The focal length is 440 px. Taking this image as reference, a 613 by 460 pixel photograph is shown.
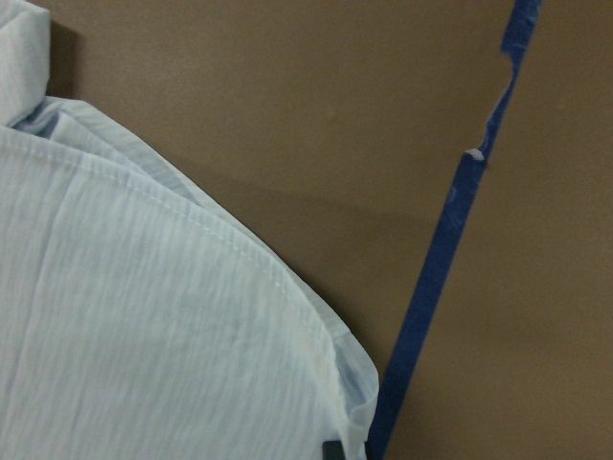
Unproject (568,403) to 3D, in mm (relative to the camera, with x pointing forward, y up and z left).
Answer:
(166, -66, -98)

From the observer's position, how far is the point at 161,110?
188 millimetres

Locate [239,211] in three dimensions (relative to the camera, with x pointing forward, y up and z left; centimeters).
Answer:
(18.4, 0.7, 2.8)

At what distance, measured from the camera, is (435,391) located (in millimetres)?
172

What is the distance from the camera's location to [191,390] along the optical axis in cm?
17.8

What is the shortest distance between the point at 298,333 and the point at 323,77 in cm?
10.3

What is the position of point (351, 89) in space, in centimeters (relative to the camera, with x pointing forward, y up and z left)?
(17.9, 5.6, -1.8)

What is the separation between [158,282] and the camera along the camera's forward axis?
0.181 meters

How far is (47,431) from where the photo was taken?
0.186m

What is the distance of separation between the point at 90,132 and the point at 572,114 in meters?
0.193

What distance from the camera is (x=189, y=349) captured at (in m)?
0.179

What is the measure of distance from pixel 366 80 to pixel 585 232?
102mm

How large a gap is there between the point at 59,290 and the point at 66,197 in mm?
39

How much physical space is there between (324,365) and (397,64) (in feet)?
0.397

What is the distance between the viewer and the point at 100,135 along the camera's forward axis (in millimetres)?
187

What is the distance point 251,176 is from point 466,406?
124mm

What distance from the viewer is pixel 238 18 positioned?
184 millimetres

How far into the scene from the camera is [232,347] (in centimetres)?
17.6
